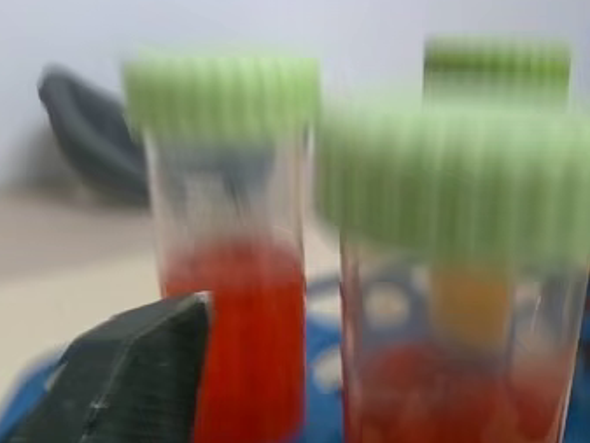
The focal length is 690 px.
Report the point-to-point distance between the spot at (484, 275) and the red tube at (457, 412). (Unit: centimetres) Leave out the unit. 1.8
Let me know whether the red tube at (457, 412) is farther from the camera than 4.2 centimetres. yes
For the spot at (492, 200) and the spot at (263, 114), which is farther from the camera? spot at (263, 114)
The spot at (214, 144): less than 5 centimetres from camera? no
